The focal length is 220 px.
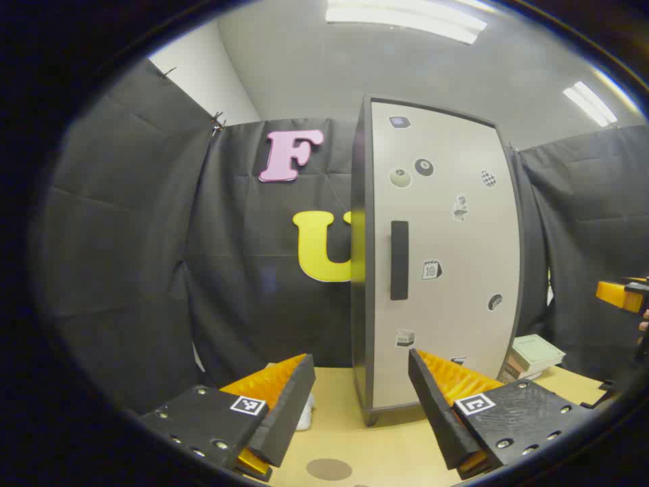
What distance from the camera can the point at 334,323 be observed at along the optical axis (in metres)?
0.82

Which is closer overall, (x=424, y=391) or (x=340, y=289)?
(x=424, y=391)

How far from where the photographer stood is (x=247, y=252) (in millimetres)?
877

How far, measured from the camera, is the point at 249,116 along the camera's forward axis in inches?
81.40

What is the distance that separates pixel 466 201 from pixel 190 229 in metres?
1.05

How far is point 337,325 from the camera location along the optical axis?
0.82 metres

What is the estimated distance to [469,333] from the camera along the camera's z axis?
0.35 metres

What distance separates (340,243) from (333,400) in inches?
26.94

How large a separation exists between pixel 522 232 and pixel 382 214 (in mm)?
347

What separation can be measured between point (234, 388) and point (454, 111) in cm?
70.7

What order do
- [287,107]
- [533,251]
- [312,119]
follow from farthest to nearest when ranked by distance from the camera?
1. [287,107]
2. [312,119]
3. [533,251]

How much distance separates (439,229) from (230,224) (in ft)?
2.73

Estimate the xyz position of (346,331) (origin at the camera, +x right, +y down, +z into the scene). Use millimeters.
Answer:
(79, 408, 818)

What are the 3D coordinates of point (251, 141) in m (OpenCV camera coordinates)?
(-0.402, -0.599, 0.972)

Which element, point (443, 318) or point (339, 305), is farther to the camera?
point (339, 305)

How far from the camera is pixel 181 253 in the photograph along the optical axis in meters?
0.81

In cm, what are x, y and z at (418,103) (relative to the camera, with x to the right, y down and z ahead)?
(22.0, -41.4, 40.6)

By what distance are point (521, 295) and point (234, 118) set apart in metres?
2.58

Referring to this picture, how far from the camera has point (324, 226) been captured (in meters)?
0.87

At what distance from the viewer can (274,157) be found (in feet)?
3.15

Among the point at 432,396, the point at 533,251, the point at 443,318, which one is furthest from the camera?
the point at 533,251

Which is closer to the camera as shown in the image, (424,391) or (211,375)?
(424,391)

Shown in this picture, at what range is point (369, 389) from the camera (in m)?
0.37
